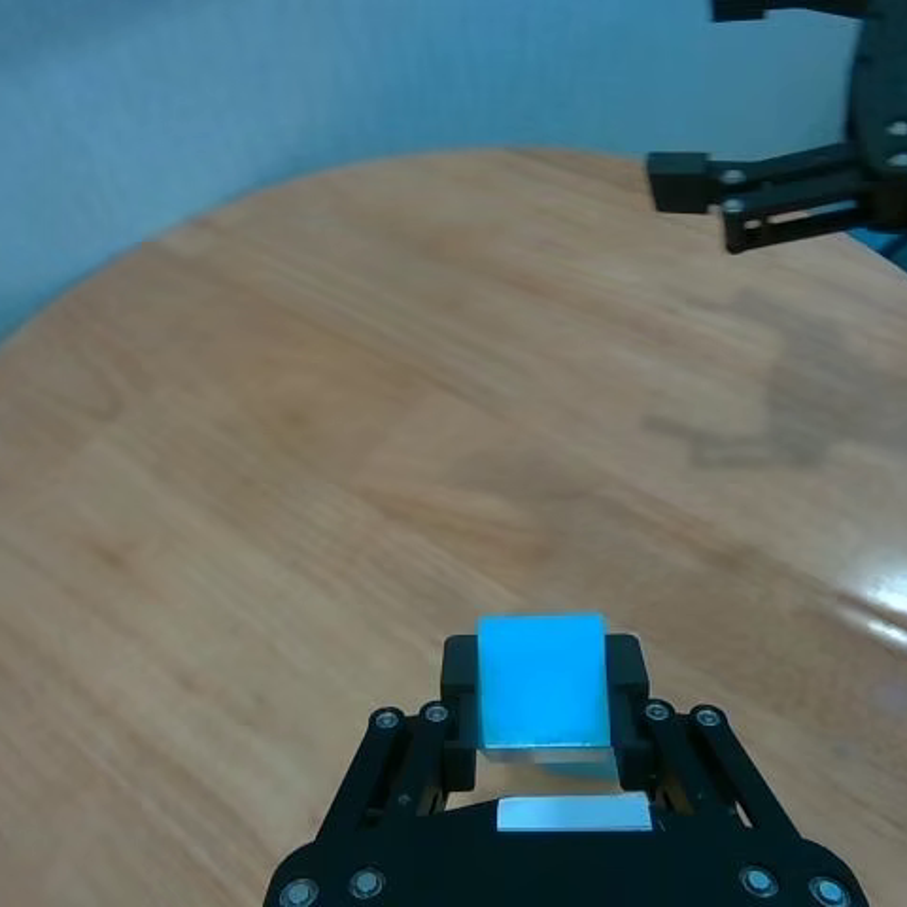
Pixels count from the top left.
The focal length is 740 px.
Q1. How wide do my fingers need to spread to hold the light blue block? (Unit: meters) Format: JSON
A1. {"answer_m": 0.027}

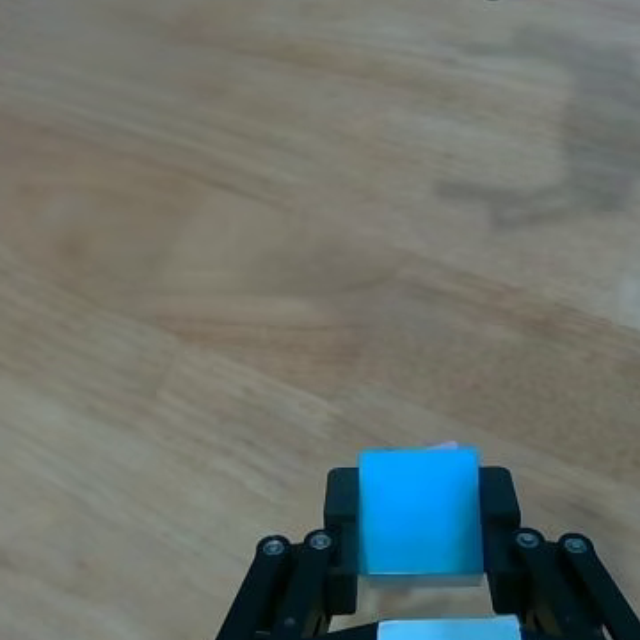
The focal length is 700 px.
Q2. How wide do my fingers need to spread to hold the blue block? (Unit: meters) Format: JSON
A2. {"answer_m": 0.028}

